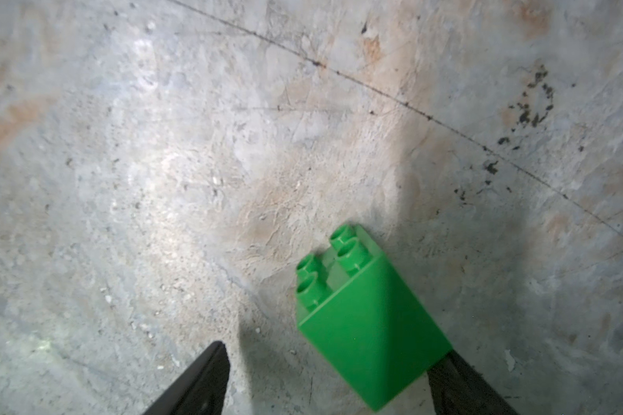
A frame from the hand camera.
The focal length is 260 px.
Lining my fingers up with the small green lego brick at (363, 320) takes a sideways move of 12 millimeters to the right.
